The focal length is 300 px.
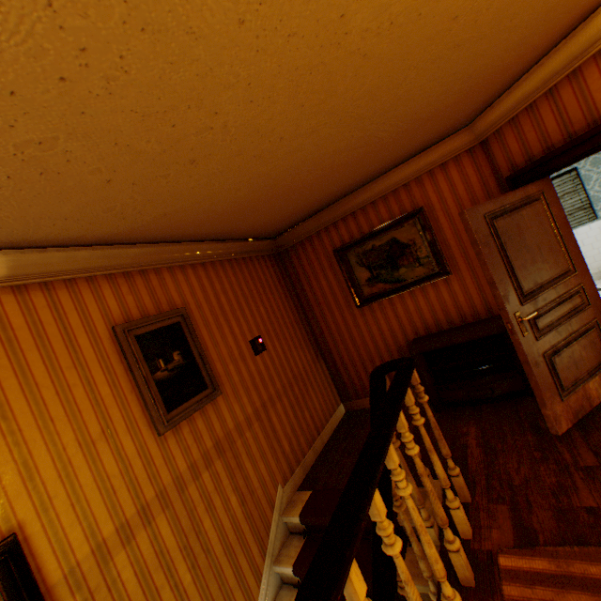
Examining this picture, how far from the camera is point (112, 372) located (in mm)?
2426

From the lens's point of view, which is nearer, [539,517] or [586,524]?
[586,524]

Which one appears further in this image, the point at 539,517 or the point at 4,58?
the point at 539,517

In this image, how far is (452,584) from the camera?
1.95 metres

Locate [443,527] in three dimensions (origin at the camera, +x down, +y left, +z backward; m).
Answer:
(1.46, -0.92, -1.94)

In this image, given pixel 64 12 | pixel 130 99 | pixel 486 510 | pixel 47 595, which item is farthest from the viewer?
pixel 486 510

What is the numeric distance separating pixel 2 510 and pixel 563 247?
4.93 metres

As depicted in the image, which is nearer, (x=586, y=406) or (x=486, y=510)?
(x=486, y=510)

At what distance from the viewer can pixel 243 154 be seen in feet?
7.05

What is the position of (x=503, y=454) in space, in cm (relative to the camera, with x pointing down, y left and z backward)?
(145, -191, -282)

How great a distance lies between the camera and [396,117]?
259 centimetres

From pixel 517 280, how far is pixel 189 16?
10.3 feet

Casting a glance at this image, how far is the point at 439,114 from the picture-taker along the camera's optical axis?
290cm

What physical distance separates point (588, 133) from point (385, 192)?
2063 millimetres

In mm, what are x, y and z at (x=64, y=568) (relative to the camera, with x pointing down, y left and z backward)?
(1635, 1441, -1833)

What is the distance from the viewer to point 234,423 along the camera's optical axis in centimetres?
322

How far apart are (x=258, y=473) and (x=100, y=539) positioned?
1553mm

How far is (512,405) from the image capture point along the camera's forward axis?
3.47 meters

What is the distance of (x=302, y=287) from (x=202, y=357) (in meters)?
2.39

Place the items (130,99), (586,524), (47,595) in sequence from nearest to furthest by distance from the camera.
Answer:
(130,99), (47,595), (586,524)

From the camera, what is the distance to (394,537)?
1348 mm

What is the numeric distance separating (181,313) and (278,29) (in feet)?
8.12

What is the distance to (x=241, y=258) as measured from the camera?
170 inches
